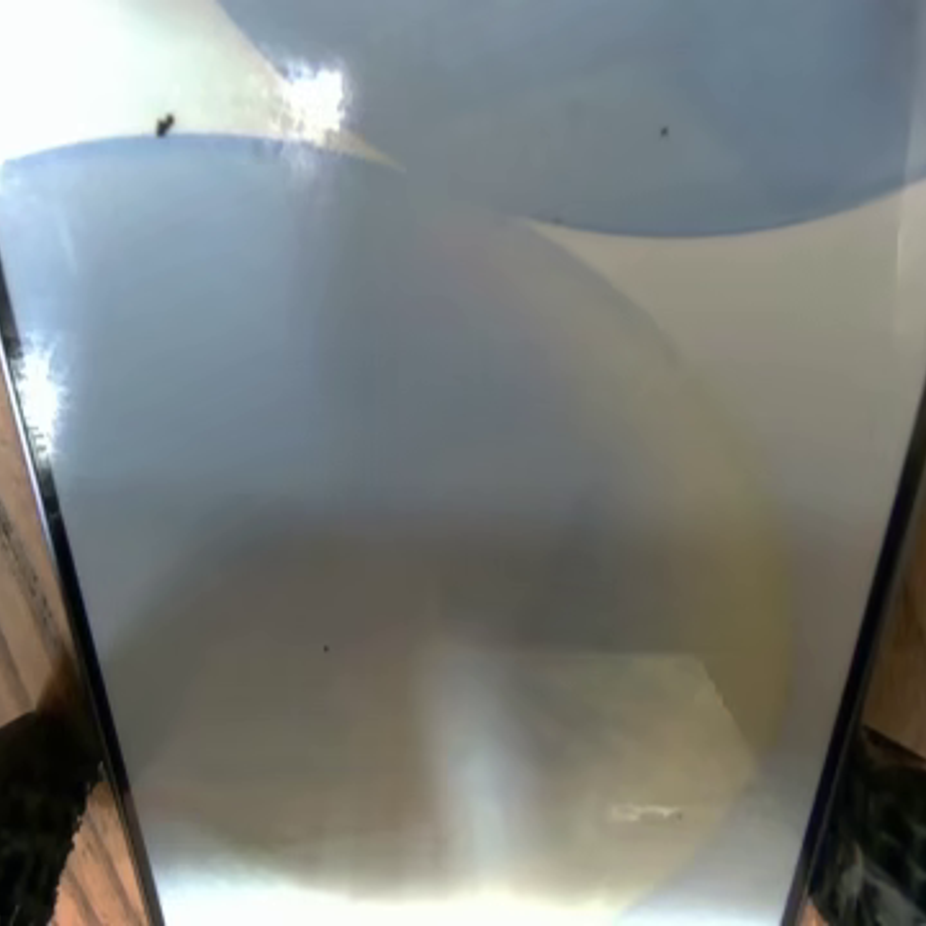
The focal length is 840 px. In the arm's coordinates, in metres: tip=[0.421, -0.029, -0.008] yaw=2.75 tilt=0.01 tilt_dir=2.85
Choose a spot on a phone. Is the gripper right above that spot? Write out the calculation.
Phone: pixel (484, 286)
Going straight down, the gripper lands at: (441, 760)
Offset right in the image ≈ 0.003 m
Offset up in the image ≈ 0.055 m
Image right, in the arm's axes = (cos(yaw), sin(yaw)) = (cos(2.75), sin(2.75)) = (-0.924, 0.382)
Image up, in the arm's axes = (-sin(yaw), cos(yaw)) = (-0.382, -0.924)
Move = offset right × image right + offset up × image up = 0.003 × (-0.924, 0.382) + 0.055 × (-0.382, -0.924) = (-0.024, -0.050) m
Goal = tip + move = (0.421, -0.029) + (-0.024, -0.050) = (0.397, -0.079) m
Length of the move = √((-0.024)² + (-0.050)²) = 0.055 m
Lined up (within 0.02 m)? 0.055 ≥ 0.02, so no
